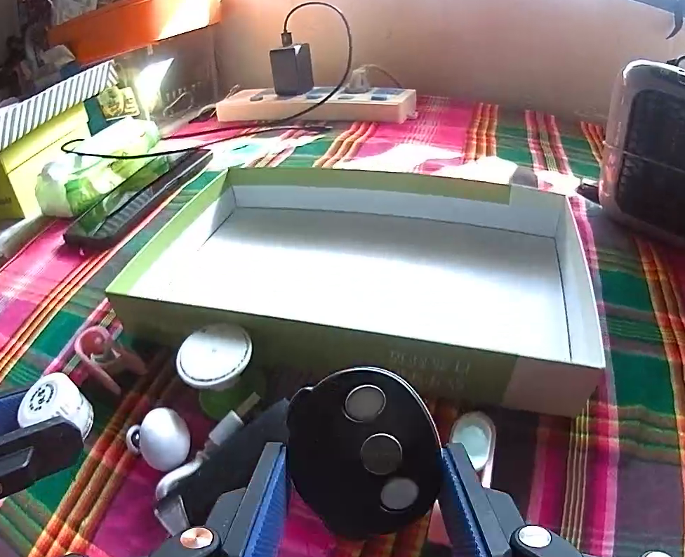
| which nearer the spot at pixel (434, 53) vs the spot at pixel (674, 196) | spot at pixel (674, 196) |
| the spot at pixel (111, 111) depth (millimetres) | 596 |
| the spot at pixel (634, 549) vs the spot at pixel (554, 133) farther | spot at pixel (554, 133) |
